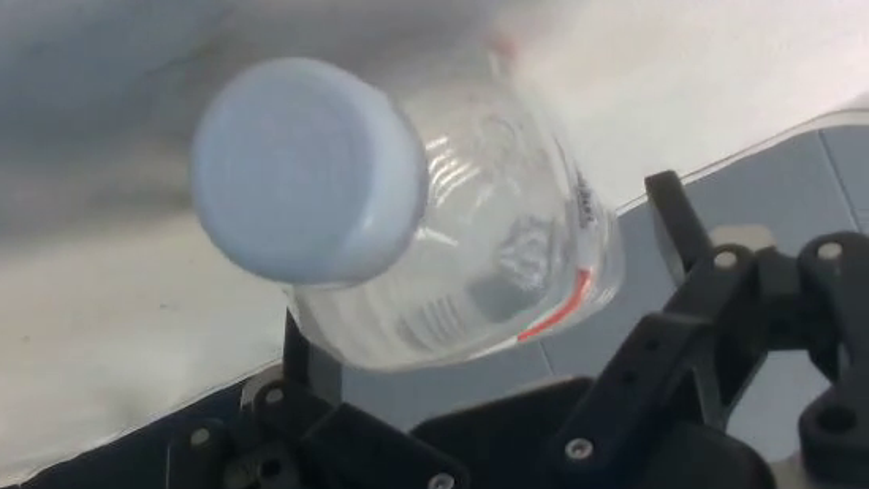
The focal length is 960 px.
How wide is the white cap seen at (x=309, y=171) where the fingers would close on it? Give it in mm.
The real-world width of the white cap seen at (x=309, y=171) is close to 35 millimeters.

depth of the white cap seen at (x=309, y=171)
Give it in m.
The white cap seen at (x=309, y=171) has a depth from the camera of 0.135 meters.

